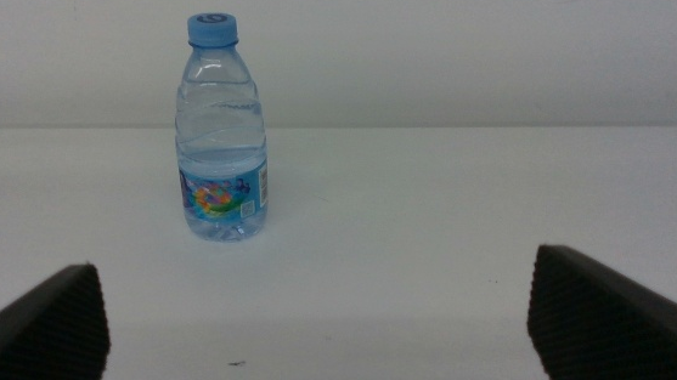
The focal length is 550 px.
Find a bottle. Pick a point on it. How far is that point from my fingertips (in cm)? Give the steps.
Where the fingertips would meet: at (324, 312), depth ≈ 11.9 cm
Bottle: at (219, 120), depth ≈ 36.2 cm
Forward = object depth − fingertip depth = 36.2 − 11.9 = 24.3 cm
Right of the fingertips ≈ -5.4 cm
Down from the fingertips ≈ -6.1 cm
Total distance = √(forward² + right² + down²) = √(24.3² + (-5.4)² + (-6.1)²) = 25.6 cm
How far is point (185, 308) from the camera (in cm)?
36.5
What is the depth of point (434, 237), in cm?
43.9
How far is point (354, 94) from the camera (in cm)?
63.0
